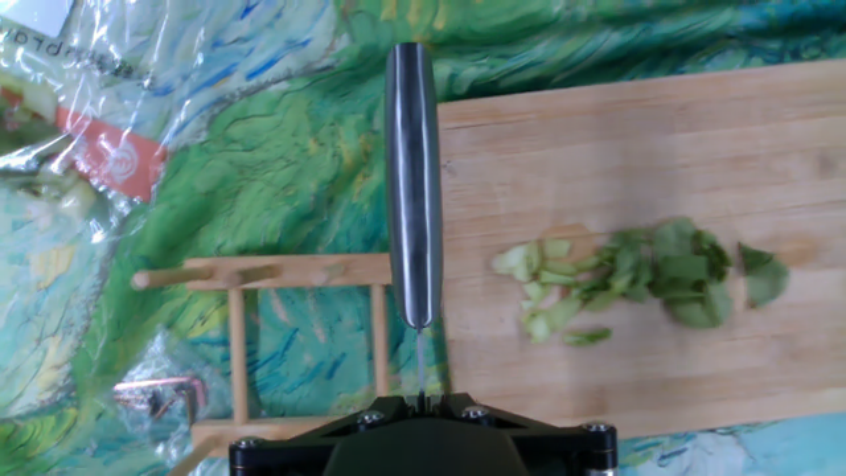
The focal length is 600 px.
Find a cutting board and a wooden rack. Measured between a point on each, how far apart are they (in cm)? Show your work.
Cutting board: pixel (579, 163), depth ≈ 40.0 cm
Wooden rack: pixel (230, 275), depth ≈ 39.7 cm
Gap across the image ≈ 24.4 cm
Depth gap = 40.0 - 39.7 = 0.3 cm
Distance = √(gap across the image² + depth gap²) = √(24.4² + 0.3²) = 24.4 cm
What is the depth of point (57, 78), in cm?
39.7
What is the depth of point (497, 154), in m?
0.40
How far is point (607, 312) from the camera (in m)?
0.40
